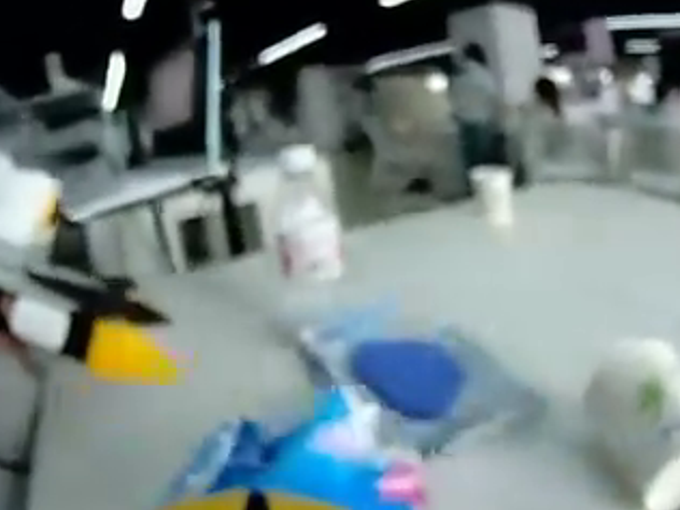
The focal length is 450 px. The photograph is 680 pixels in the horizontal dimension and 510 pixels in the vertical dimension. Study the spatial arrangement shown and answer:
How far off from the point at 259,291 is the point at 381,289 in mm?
157

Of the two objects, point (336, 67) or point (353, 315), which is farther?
point (336, 67)

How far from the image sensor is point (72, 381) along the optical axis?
14.93 inches

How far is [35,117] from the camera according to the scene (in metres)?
3.723

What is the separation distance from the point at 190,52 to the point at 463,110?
3172 mm

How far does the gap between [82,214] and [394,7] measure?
190.56 inches

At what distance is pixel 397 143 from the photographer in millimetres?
4062

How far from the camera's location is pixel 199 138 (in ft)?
2.349

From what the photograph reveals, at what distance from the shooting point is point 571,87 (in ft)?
9.941

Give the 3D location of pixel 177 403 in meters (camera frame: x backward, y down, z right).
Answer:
(-0.341, 0.122, -0.130)

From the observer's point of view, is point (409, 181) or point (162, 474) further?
point (409, 181)

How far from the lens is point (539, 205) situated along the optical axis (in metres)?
0.874

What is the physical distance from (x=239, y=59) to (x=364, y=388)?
5.063 m

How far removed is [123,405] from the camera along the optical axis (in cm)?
33.8

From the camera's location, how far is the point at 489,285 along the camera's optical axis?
0.517 metres

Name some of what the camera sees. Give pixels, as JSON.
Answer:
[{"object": "crinkled blue packet", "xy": [326, 487]}]

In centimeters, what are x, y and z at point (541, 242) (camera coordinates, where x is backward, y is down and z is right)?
(-65.6, -2.4, 31.1)

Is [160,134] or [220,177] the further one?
[160,134]
